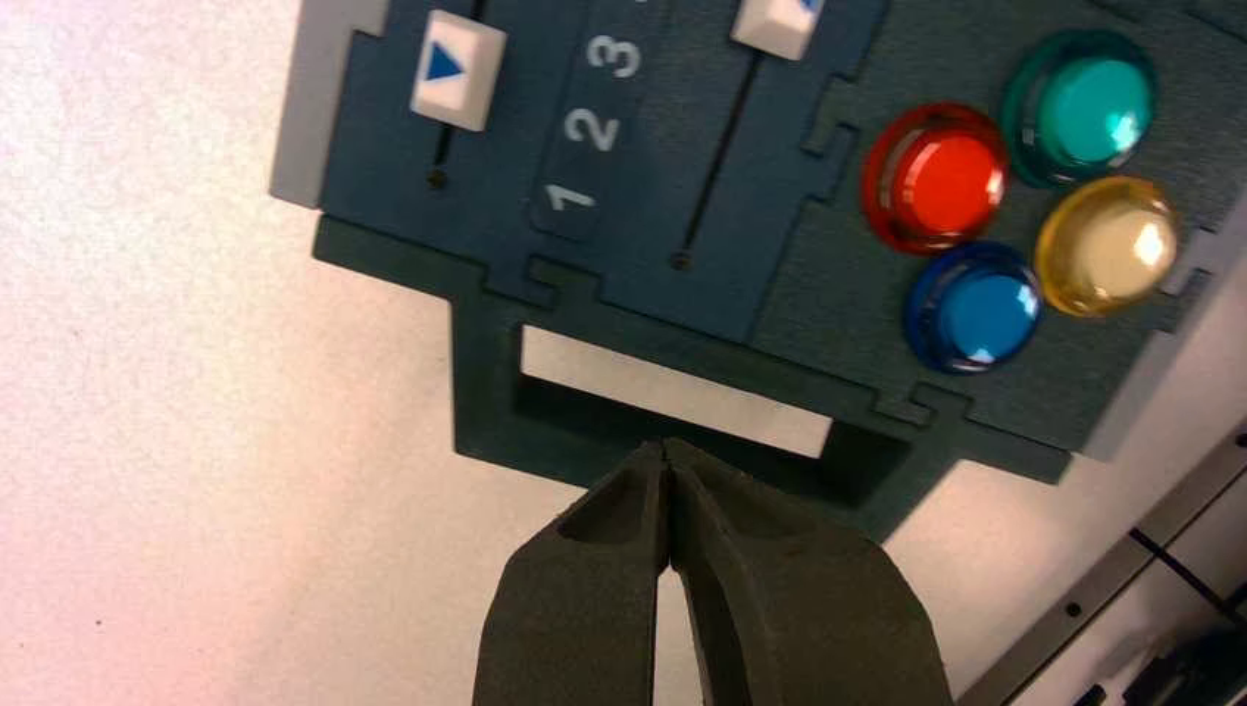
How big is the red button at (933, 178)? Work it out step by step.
Actual span: about 3.3 cm
Opposite edges: (926, 252), (941, 104)
Span in pixels = sqrt((941 - 926)^2 + (252 - 104)^2) = 149 px
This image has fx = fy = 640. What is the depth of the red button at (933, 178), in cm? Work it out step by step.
Depth = focal length * actual span / span in pixels = 640 * 3.3 / 149 = 14.2 cm
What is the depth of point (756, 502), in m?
0.100
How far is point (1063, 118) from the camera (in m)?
0.138
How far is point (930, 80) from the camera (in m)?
0.141
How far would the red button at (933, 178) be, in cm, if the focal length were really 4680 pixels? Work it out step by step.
Depth = focal length * actual span / span in pixels = 4680 * 3.3 / 149 = 103.7 cm
